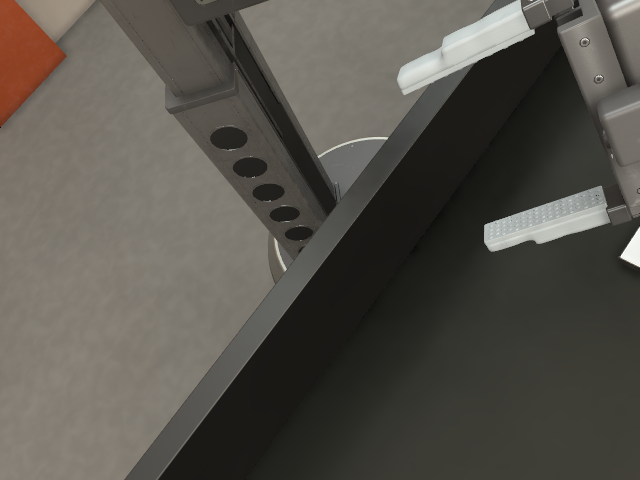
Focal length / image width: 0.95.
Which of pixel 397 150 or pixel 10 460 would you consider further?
pixel 10 460

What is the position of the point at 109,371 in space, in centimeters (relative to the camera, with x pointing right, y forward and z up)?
(-63.1, 182.8, -39.4)

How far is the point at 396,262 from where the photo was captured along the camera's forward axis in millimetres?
783

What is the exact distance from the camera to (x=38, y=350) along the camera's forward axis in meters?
1.939

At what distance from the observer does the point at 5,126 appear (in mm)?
2471

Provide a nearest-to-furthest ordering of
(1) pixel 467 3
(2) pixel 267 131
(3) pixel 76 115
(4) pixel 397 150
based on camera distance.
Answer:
1. (4) pixel 397 150
2. (2) pixel 267 131
3. (1) pixel 467 3
4. (3) pixel 76 115

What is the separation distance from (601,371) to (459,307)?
171 mm

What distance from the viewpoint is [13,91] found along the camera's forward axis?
244.7cm

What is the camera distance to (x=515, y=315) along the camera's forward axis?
2.390 ft

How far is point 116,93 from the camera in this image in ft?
7.738

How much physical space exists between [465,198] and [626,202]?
1.567ft

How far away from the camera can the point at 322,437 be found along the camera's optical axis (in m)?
0.734

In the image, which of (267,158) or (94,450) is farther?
(94,450)

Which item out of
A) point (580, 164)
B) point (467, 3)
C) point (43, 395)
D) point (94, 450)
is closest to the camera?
point (580, 164)

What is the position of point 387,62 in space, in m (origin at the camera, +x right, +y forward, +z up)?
(0.224, 2.026, 0.590)

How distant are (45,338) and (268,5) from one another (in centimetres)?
143.4

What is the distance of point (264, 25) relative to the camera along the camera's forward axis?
7.474 ft

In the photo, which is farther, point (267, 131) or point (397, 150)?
point (267, 131)

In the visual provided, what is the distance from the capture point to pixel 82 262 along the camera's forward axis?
2.042 m

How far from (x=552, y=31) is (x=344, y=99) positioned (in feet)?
4.033

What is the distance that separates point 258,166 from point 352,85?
103.4cm

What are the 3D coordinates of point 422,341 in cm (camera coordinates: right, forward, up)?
(12.6, 74.8, -12.4)

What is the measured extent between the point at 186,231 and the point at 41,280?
0.544m
